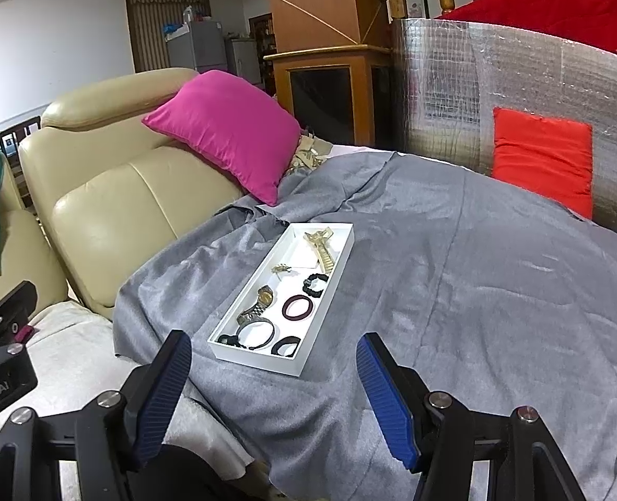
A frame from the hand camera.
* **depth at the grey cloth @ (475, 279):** 54.4 centimeters
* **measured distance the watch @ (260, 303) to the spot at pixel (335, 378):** 19.2 centimeters
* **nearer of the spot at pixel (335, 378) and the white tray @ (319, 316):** the spot at pixel (335, 378)
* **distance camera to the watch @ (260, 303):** 52.5 centimeters
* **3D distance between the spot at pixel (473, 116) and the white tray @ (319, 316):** 105.9 centimeters
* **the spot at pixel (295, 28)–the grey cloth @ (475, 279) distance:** 109.2 centimeters
